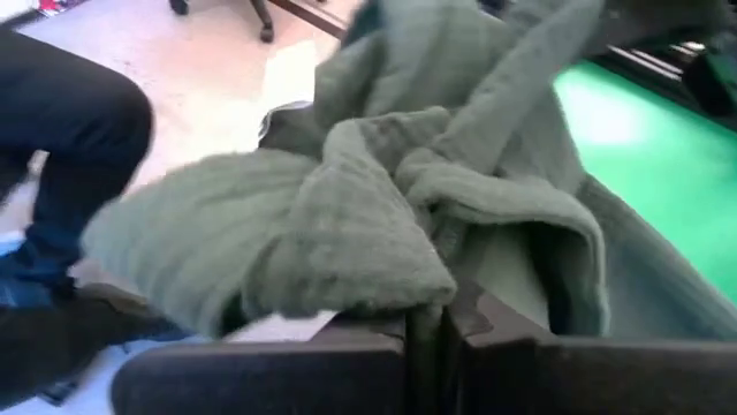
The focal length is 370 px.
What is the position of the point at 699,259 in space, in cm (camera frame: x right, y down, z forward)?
(22.7, 3.6, 25.3)

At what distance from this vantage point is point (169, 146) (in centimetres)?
119.5

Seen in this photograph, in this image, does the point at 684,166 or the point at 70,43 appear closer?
the point at 684,166

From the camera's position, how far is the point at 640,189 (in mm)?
282

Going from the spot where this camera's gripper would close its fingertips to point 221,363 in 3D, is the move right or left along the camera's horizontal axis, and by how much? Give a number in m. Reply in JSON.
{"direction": "left", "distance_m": 0.024}

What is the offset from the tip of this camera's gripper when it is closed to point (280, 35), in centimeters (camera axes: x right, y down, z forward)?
(-38.4, -75.9, 149.6)

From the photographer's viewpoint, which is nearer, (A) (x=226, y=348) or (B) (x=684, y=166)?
(A) (x=226, y=348)

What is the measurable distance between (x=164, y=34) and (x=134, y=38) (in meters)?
0.111

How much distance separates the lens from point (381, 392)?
36 millimetres

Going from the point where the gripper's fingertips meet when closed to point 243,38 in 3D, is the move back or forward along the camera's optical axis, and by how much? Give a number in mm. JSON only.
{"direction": "forward", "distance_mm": 1444}

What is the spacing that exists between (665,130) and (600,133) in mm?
64

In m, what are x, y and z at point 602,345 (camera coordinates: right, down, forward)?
(0.023, 0.013, 0.036)

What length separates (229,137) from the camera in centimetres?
124.8

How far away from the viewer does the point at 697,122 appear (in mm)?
330

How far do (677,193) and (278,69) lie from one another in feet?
4.699

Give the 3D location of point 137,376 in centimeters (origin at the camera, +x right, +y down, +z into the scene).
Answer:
(-2.2, 1.6, 3.6)

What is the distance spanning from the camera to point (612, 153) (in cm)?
29.7

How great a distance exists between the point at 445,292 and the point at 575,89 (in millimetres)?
333

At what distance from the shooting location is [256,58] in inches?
58.88

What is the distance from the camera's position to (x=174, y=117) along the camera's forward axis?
126.8cm

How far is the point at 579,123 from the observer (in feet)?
1.011

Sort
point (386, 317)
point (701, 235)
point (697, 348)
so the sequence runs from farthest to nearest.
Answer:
point (701, 235), point (386, 317), point (697, 348)

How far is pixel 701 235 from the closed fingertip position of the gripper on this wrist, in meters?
0.277

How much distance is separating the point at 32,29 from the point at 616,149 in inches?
76.10

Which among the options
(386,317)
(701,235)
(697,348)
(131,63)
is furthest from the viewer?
(131,63)

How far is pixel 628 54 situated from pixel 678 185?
0.442ft

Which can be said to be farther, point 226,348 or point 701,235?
point 701,235
